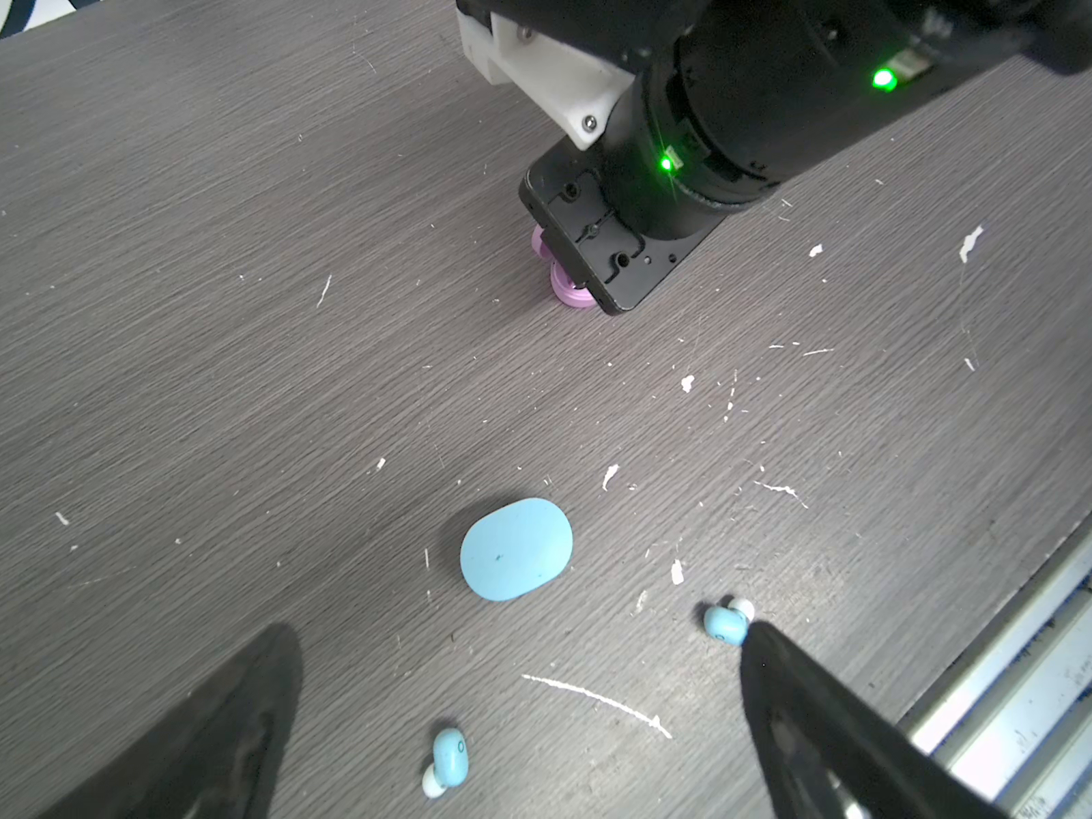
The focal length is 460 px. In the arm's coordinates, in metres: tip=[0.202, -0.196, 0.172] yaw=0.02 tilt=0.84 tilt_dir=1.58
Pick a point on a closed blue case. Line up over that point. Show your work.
Closed blue case: at (514, 549)
Spot straight below the gripper: (505, 610)
Offset right in the image ≈ 0.005 m
Offset up in the image ≈ 0.027 m
Image right, in the arm's axes = (cos(yaw), sin(yaw)) = (cos(0.02), sin(0.02)) = (1.000, 0.020)
Image up, in the arm's axes = (-sin(yaw), cos(yaw)) = (-0.020, 1.000)
Move = offset right × image right + offset up × image up = 0.005 × (1.000, 0.020) + 0.027 × (-0.020, 1.000) = (0.004, 0.027) m
Goal = tip + move = (0.202, -0.196) + (0.004, 0.027) = (0.206, -0.169) m
Distance to move = √(0.004² + 0.027²) = 0.027 m
Already lined up (within 0.02 m)? 0.027 ≥ 0.02, so no
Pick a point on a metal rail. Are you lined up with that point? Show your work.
Metal rail: at (1048, 673)
Spot straight below the gripper: (505, 610)
Offset right in the image ≈ 0.286 m
Offset up in the image ≈ -0.031 m
Image right, in the arm's axes = (cos(yaw), sin(yaw)) = (cos(0.02), sin(0.02)) = (1.000, 0.020)
Image up, in the arm's axes = (-sin(yaw), cos(yaw)) = (-0.020, 1.000)
Move = offset right × image right + offset up × image up = 0.286 × (1.000, 0.020) + (-0.031) × (-0.020, 1.000) = (0.287, -0.025) m
Goal = tip + move = (0.202, -0.196) + (0.287, -0.025) = (0.489, -0.221) m
Distance to move = √(0.287² + (-0.025)²) = 0.288 m
Lined up (within 0.02 m)? 0.288 ≥ 0.02, so no
